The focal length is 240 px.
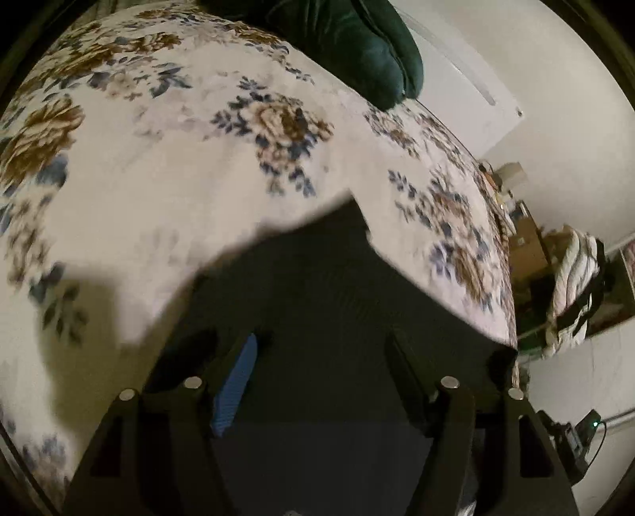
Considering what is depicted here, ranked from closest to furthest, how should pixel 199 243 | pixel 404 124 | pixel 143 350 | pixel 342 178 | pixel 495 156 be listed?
pixel 143 350 < pixel 199 243 < pixel 342 178 < pixel 404 124 < pixel 495 156

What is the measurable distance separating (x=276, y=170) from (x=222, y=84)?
0.690 ft

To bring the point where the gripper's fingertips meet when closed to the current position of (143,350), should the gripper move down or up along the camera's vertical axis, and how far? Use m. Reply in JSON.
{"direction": "down", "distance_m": 0.036}

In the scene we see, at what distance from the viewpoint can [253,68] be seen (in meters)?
0.353

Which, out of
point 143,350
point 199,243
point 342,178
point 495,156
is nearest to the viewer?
point 143,350

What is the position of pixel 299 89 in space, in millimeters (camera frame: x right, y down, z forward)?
(-33, -362, 396)

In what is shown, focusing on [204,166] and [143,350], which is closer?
[143,350]

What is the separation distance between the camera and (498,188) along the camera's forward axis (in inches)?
45.78

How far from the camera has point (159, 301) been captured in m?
0.178

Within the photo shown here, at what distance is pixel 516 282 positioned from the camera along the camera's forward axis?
4.493 ft

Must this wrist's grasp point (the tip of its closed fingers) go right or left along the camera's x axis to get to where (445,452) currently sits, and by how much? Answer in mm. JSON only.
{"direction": "right", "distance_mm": 34}

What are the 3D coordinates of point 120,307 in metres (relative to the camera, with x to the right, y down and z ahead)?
(-0.169, 0.035, 0.157)

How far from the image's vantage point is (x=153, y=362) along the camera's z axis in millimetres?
158

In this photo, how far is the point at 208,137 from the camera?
256mm

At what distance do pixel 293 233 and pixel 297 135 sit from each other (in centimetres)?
18.3

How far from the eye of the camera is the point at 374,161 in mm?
422

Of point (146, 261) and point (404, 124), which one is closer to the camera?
point (146, 261)

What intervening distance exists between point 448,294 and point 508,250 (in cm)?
62.4

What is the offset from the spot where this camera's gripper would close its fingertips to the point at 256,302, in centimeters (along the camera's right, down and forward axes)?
(-5.0, -0.5, 6.9)

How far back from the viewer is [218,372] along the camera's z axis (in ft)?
0.281

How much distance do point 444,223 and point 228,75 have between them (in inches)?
21.07

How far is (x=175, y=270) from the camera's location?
0.194 metres

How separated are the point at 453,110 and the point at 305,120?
1140 millimetres

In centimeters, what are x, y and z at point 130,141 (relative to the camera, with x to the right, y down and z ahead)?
(-22.3, -15.0, 19.7)

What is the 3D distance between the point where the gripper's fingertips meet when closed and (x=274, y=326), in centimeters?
7.2

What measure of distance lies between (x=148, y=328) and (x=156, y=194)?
13.5cm

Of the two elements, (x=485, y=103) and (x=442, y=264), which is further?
(x=485, y=103)
